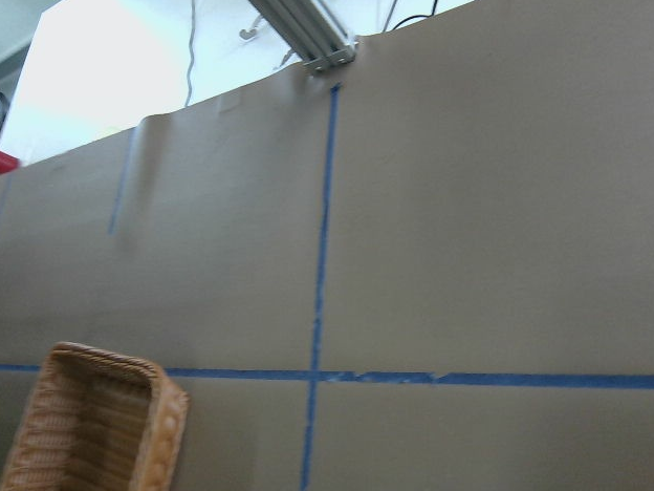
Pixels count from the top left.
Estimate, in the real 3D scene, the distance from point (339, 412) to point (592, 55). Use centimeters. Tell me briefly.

As the crow flies, point (339, 412) to point (592, 55) is 41.1 centimeters.

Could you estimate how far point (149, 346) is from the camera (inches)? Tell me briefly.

Looking through the camera, point (149, 346) is about 25.1 inches away.

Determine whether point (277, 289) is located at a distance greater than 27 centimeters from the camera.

Yes

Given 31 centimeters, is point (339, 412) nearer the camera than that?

No

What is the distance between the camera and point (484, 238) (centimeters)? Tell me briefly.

Measured from the camera, point (484, 238) is 44.5 centimeters away.

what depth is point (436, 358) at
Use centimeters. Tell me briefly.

Relative to the camera, point (436, 358) sits at a depth of 43.4 centimeters.

